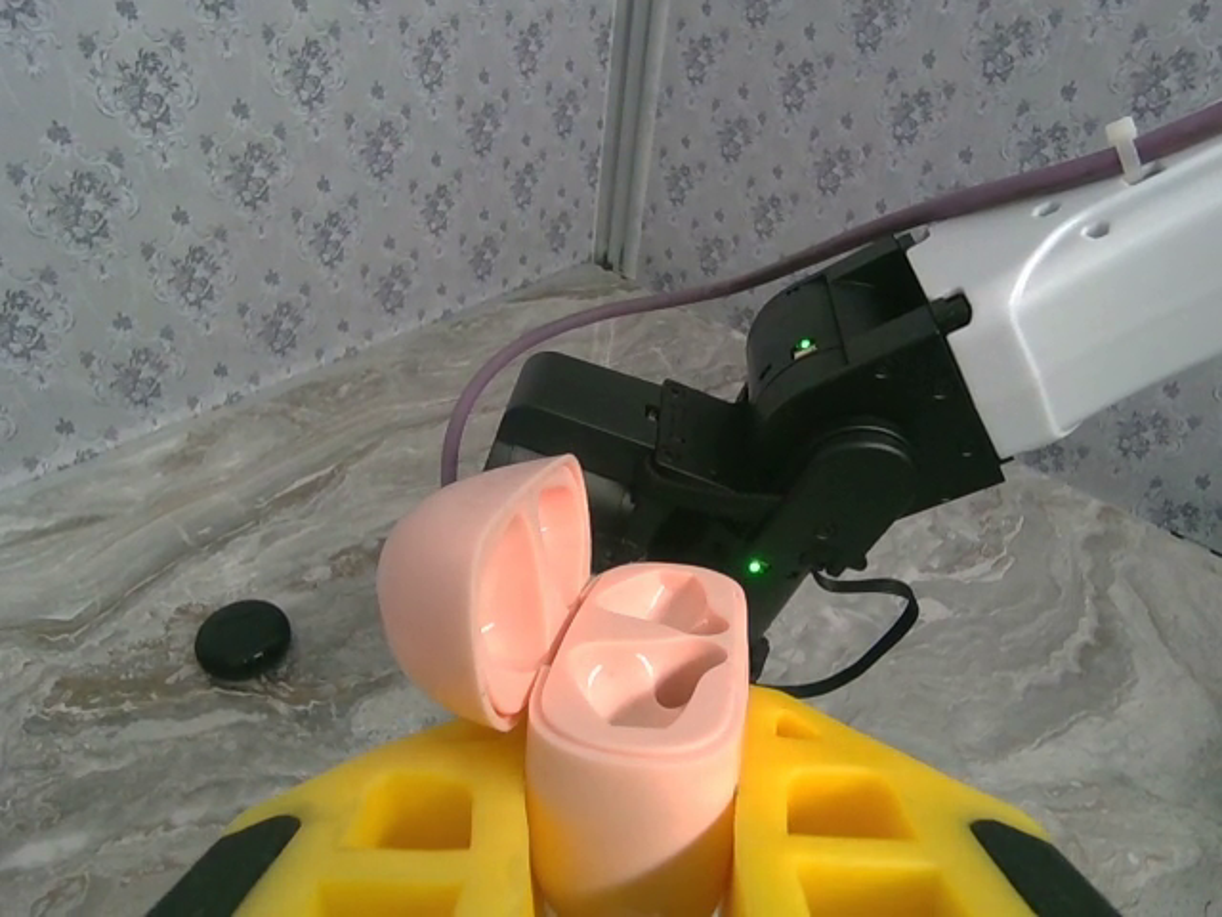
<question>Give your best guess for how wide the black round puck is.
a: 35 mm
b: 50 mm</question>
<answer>b: 50 mm</answer>
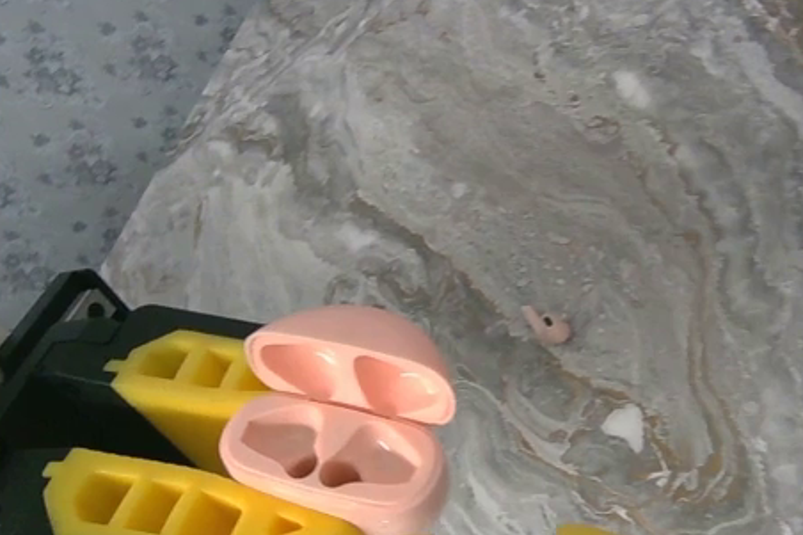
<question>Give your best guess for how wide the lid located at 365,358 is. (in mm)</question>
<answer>22 mm</answer>
